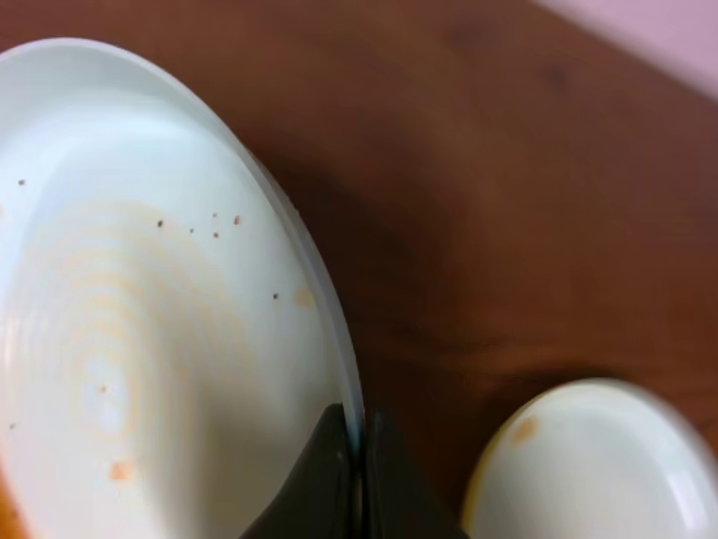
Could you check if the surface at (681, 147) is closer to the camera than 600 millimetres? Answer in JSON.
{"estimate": true}
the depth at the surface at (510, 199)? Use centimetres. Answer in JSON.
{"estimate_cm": 34.8}
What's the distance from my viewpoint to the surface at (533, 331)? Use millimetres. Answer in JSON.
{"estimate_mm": 321}
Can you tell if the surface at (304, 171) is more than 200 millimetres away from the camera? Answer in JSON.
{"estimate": true}
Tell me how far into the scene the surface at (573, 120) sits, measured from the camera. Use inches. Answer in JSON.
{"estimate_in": 15.6}
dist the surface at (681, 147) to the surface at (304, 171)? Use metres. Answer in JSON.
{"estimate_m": 0.347}
